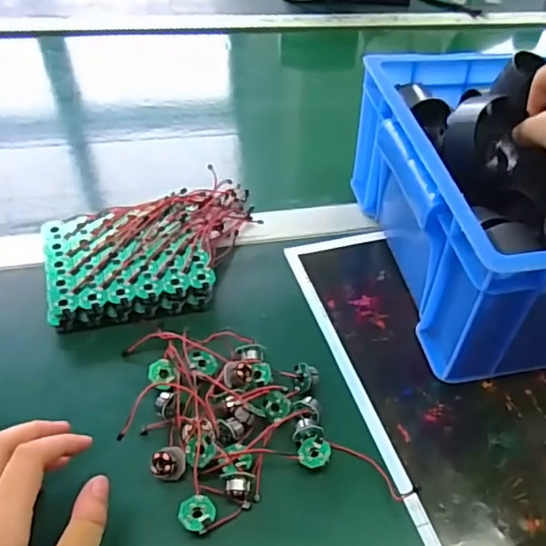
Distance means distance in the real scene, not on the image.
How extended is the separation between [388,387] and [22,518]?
248 millimetres

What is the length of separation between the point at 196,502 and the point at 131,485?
0.151 ft

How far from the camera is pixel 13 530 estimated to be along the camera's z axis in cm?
26.1

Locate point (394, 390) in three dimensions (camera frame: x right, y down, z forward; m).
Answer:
(0.090, 0.088, 0.397)

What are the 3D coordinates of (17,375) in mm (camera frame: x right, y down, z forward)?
(-181, 76, 408)

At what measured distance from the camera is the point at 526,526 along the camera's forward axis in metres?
0.322

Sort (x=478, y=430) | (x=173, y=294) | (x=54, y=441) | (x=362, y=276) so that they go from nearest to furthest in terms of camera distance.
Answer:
(x=54, y=441), (x=478, y=430), (x=173, y=294), (x=362, y=276)

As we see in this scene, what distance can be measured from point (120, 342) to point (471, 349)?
260mm

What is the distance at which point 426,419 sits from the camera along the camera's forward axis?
0.379 metres

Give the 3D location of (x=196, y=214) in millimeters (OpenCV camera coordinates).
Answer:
(-62, -45, 485)

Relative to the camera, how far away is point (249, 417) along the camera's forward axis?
362 mm

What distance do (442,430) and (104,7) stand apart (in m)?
0.787

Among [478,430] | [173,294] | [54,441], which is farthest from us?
[173,294]

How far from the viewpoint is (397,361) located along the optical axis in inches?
16.40

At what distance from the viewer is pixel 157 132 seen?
2.133 feet

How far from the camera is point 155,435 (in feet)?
1.218

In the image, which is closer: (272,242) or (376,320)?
(376,320)

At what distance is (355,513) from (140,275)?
0.777 feet

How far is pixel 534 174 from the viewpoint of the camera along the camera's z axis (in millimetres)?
409

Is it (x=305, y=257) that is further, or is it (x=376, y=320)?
(x=305, y=257)

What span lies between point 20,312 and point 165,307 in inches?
4.16

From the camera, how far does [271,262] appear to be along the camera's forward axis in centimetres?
49.6
